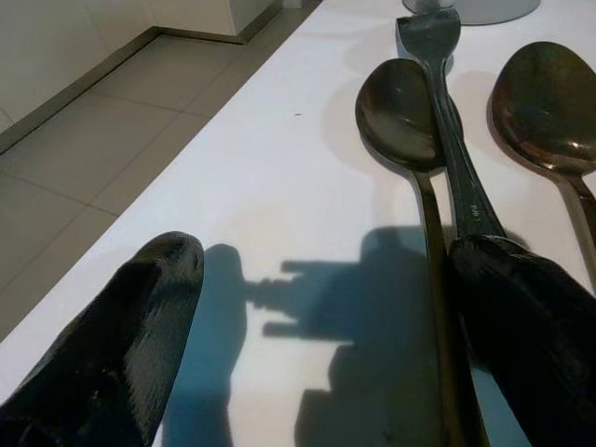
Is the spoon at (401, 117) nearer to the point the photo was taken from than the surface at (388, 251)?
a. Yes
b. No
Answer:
b. No
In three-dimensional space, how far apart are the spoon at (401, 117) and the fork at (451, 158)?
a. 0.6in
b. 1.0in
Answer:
b. 1.0in
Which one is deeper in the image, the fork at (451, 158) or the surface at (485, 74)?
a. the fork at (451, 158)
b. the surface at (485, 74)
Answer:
b. the surface at (485, 74)
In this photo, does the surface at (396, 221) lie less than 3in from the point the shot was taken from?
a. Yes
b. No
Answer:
b. No
